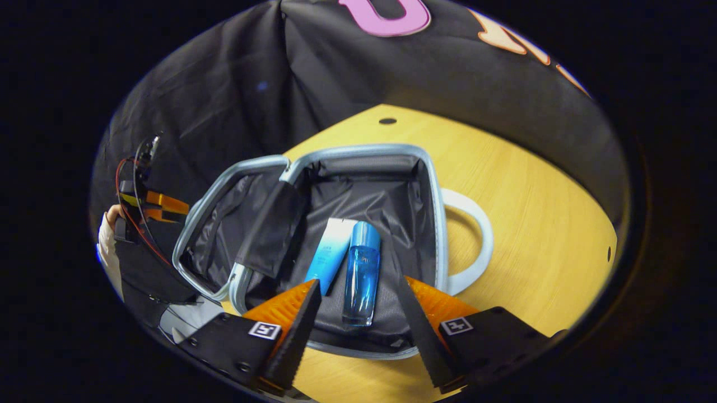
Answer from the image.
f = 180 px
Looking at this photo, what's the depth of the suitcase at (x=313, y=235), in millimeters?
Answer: approx. 271 millimeters
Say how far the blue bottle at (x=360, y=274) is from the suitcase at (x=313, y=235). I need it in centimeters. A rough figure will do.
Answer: approx. 11 centimeters
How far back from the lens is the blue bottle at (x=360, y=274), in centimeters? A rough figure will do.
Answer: approx. 20 centimeters
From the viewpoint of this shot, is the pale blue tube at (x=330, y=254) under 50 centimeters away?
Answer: yes
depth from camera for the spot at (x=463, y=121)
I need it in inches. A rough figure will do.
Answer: approx. 15 inches
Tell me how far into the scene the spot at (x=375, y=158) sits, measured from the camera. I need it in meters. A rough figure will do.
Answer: approx. 0.29 meters
